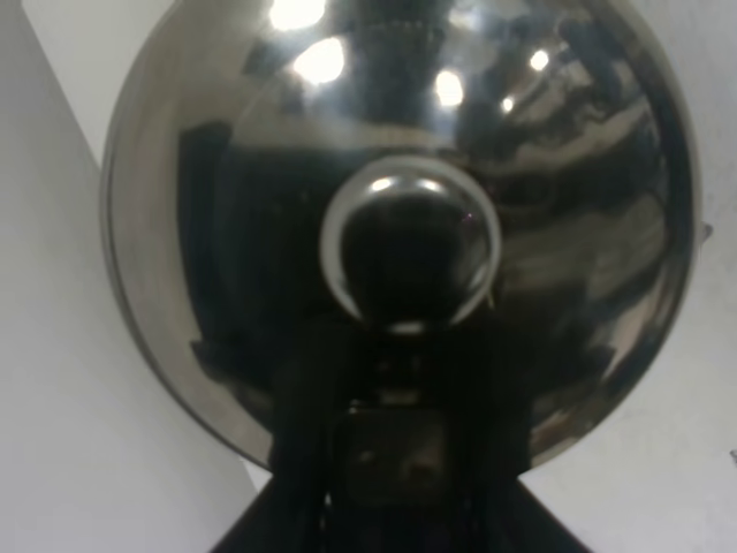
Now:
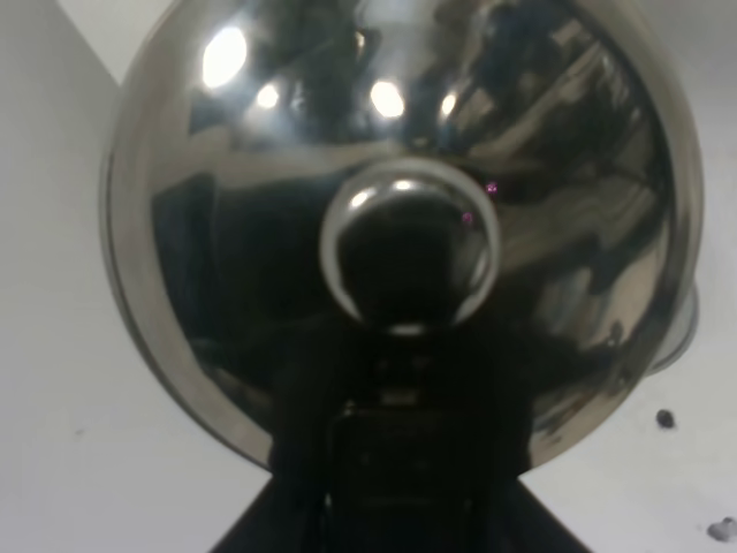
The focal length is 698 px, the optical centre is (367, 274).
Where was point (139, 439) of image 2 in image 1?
out of view
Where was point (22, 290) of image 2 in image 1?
out of view
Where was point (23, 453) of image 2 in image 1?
out of view
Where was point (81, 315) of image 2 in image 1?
out of view
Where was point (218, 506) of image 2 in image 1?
[26, 485]
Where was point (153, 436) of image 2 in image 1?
out of view
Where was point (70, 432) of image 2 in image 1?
out of view
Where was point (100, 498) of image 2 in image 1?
out of view
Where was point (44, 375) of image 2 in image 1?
out of view
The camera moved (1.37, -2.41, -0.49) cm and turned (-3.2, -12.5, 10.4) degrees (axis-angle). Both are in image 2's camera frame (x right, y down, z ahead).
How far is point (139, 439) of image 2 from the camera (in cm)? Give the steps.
Match in image 1: out of view, so can't triangulate
Depth ≈ 40.0 cm
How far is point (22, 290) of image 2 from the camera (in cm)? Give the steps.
Match in image 1: out of view, so can't triangulate
Depth ≈ 36.5 cm
